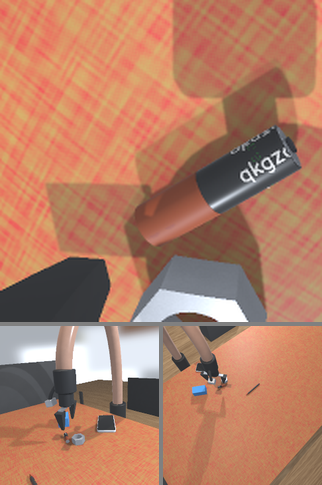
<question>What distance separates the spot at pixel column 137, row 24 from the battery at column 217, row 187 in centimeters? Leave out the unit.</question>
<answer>5.3</answer>
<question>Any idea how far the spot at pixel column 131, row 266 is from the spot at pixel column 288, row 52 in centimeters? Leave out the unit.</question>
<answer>8.9</answer>
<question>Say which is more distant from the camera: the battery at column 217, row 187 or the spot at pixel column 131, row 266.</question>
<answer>spot at pixel column 131, row 266</answer>
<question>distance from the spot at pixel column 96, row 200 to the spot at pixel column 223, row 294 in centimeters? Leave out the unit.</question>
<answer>5.2</answer>
